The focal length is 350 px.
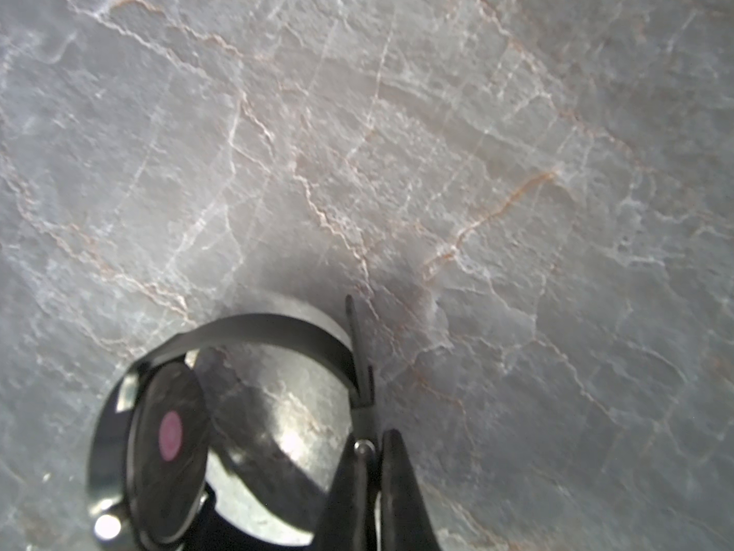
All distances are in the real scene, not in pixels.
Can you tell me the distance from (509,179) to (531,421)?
0.200 ft

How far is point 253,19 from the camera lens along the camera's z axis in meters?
0.095

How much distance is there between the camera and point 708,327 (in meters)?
0.090

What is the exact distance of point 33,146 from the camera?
0.337 ft

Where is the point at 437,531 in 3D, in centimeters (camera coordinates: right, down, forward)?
(2.0, 6.6, 10.0)

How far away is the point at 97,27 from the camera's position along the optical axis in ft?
0.324

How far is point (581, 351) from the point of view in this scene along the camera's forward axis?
0.093 m

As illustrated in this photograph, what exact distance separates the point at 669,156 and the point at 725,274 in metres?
0.032

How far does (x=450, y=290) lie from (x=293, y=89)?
68 mm

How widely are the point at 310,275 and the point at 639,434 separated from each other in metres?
0.096

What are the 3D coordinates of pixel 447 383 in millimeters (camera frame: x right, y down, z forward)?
(22, 27, 97)

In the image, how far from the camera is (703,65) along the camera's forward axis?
0.086 m

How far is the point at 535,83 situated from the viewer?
0.090m

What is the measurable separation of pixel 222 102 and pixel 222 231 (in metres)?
0.034

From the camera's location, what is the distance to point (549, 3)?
88 millimetres

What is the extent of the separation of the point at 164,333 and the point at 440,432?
0.084m

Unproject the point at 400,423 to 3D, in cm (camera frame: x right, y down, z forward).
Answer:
(0.9, 3.8, 9.9)

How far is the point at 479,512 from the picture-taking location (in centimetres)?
9.9
